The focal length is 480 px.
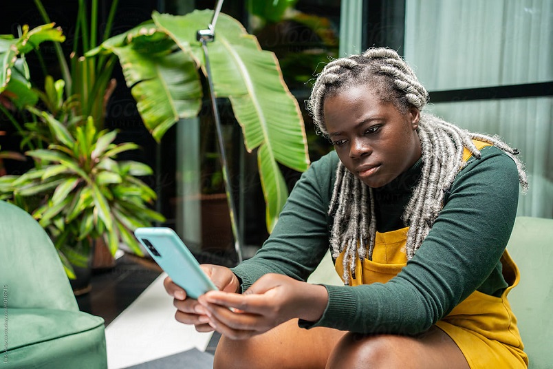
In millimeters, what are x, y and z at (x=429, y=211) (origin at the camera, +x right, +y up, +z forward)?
(295, -52, 917)

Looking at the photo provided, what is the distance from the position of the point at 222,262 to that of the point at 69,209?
1.26 meters

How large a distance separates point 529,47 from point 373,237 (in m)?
1.15

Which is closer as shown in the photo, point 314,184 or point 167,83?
point 314,184

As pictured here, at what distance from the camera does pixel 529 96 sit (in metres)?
1.70

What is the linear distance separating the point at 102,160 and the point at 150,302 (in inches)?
30.5

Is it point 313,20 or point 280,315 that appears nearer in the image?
point 280,315

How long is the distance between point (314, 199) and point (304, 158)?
3.13 feet

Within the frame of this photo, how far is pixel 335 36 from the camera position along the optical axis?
2752 mm

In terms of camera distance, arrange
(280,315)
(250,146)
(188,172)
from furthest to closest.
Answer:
(188,172) > (250,146) > (280,315)

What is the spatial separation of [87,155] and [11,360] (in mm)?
1357

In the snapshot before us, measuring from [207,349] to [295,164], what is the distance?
84 cm

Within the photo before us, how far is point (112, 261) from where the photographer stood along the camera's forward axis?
9.96 ft

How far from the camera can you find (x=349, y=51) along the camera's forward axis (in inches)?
88.6

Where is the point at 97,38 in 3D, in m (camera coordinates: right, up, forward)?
(-1.37, 1.11, 3.63)

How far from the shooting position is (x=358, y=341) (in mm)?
809

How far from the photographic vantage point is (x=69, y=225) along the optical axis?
7.38 ft

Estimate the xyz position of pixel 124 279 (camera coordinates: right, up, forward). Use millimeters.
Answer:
(-931, -580, 2918)

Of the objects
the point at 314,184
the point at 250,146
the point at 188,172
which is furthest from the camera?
the point at 188,172

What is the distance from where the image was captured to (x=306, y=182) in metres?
1.15

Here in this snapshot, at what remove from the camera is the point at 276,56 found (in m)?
3.00

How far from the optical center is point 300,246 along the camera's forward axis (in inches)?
42.7

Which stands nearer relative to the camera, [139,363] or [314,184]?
[314,184]
